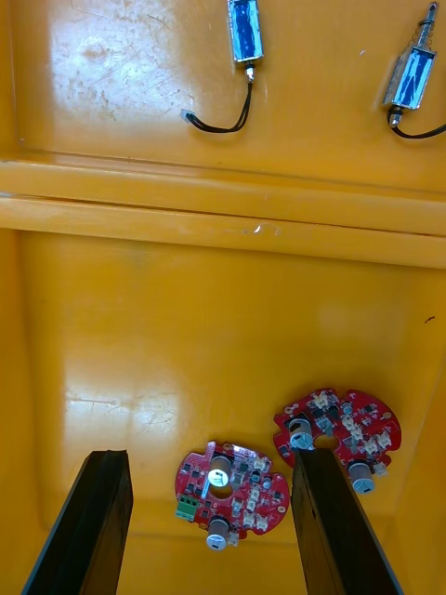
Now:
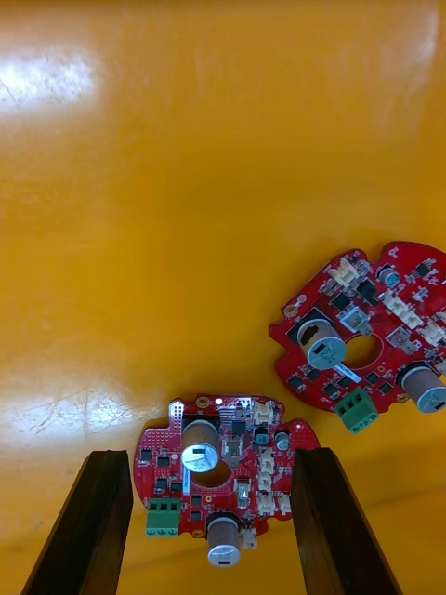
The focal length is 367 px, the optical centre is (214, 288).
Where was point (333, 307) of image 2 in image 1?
[312, 415]
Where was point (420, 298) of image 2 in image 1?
[366, 423]
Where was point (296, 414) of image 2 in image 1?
[279, 469]
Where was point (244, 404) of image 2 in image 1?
[250, 455]
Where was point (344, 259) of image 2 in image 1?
[323, 392]
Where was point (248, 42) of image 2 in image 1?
[294, 278]
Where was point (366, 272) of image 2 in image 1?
[335, 401]
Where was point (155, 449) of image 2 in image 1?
[193, 465]
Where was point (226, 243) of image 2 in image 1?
[261, 366]
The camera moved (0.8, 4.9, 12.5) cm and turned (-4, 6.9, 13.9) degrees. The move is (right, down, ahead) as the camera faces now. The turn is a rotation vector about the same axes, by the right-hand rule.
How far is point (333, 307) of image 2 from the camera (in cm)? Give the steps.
In image 1: (312, 415)
Lens distortion: small
Without the rotation = (312, 415) rotated by (4, -6.9, -13.9) degrees = (288, 363)
Disparity in y = 363 - 307 = 56 px
Pixels from centre = 363 - 288 = 75 px
Depth = (focal length * move down - pixels from centre * move ahead) / disparity = (367 * 4.9 - 75 * 12.5) / 56 = (1798.3 - 937.5) / 56 = 860.8 / 56 = 15.4 cm
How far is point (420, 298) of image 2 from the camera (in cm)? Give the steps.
In image 1: (366, 423)
Lens distortion: small
Without the rotation = (366, 423) rotated by (4, -6.9, -13.9) degrees = (337, 357)
Disparity in x = 337 - 420 = -83 px
Pixels from centre = 337 - 214 = 123 px
Depth = (focal length * move right - pixels from centre * move ahead) / disparity = (367 * 0.8 - 123 * 12.5) / (-83) = (293.6 - 1537.5) / (-83) = -1243.9 / (-83) = 15.0 cm
